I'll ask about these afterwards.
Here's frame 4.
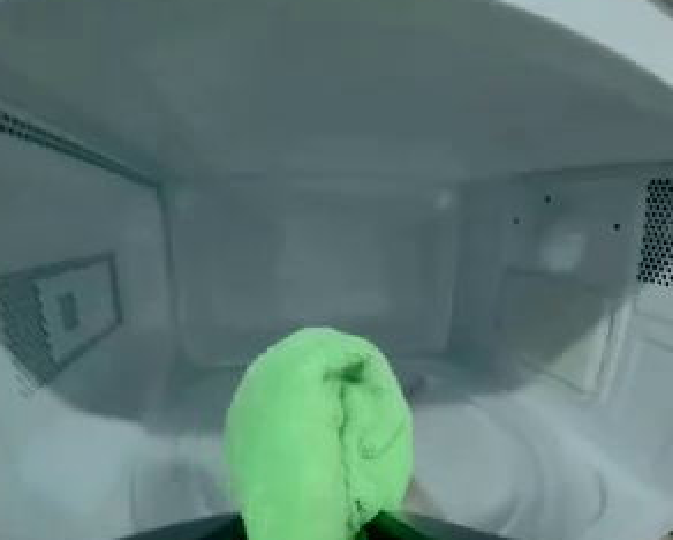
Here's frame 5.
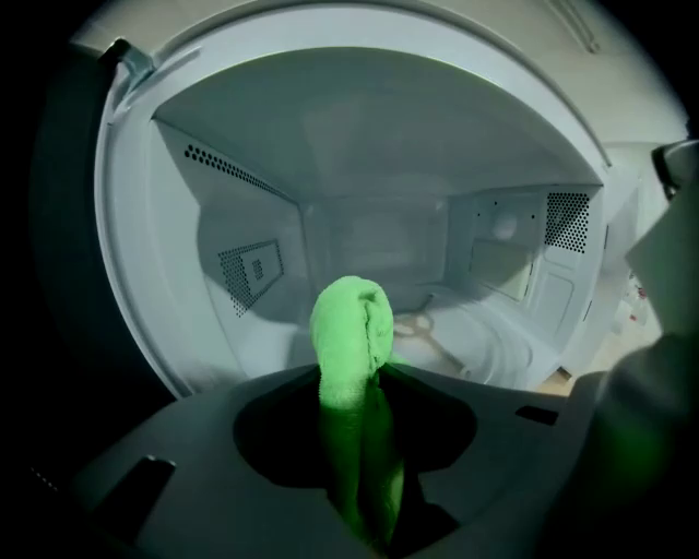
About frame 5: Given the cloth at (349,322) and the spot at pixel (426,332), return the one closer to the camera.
The cloth at (349,322)

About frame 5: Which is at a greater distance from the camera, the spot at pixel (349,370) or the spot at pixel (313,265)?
The spot at pixel (313,265)

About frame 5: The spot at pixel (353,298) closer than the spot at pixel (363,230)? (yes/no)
Yes

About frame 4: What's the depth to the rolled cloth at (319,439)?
0.077m

